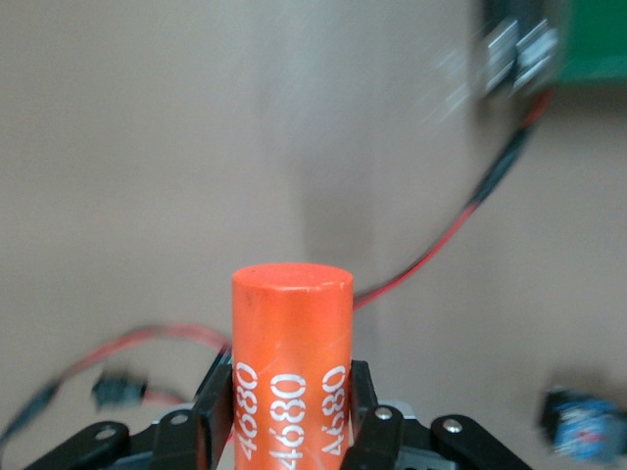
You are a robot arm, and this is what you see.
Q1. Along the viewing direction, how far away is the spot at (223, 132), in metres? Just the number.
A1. 0.256

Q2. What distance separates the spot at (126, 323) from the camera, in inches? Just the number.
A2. 11.3

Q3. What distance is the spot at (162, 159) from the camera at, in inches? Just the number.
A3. 10.4

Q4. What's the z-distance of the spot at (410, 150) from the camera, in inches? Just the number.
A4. 9.7

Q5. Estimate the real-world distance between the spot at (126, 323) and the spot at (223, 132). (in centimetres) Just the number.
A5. 16.1

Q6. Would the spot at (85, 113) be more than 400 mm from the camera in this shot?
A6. Nope.

